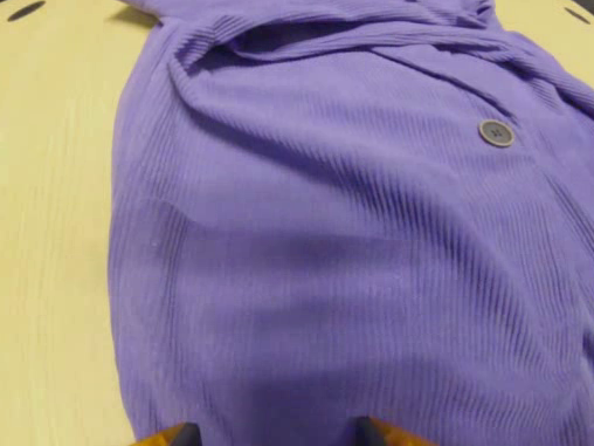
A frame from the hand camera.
<question>Tell me how far into the scene the purple garment @ (366,234) sits, measured from the camera. Report lengths in centimeters.</question>
<answer>Roughly 16.3 centimeters</answer>
<question>i need the depth for point (233,221)
Report lengths in centimeters.</question>
<answer>Roughly 16.4 centimeters</answer>
<question>Which has the lower depth value, point (561,227) or point (561,345)?</question>
<answer>Point (561,345)</answer>
<question>camera to point (235,334) distance pls
Report lengths in centimeters.</question>
<answer>Roughly 14.3 centimeters</answer>
<question>Can you tell me which is farther away, point (111,71) or point (8,386)?</question>
<answer>Point (111,71)</answer>
<question>What depth would a depth sensor at the camera report for point (53,176) (centimeters)?</question>
<answer>Roughly 18.5 centimeters</answer>
